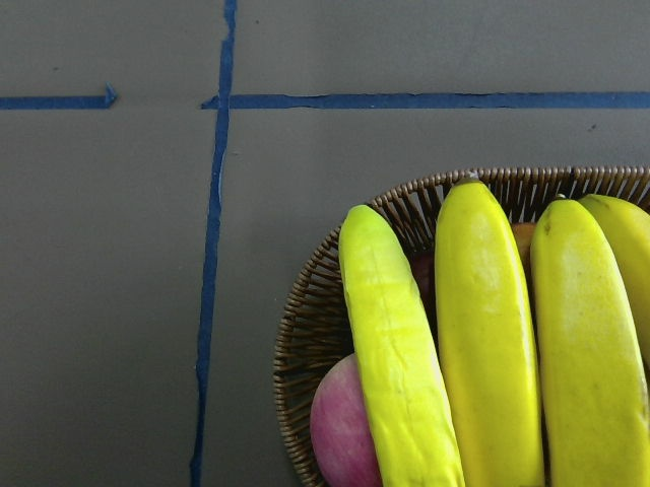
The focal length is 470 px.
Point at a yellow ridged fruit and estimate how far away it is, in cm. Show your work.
Pixel: (404, 395)
Endpoints: (357, 357), (432, 340)
Span in the image = √((432 - 357)² + (357 - 340)²) = 77 px
Physical span ≈ 3.3 cm
Distance = focal length × physical span / span in the image = 470 × 3.3 / 77 = 20.1 cm
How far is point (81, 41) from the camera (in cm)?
36.0
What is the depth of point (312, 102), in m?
0.322
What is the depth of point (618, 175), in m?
0.243
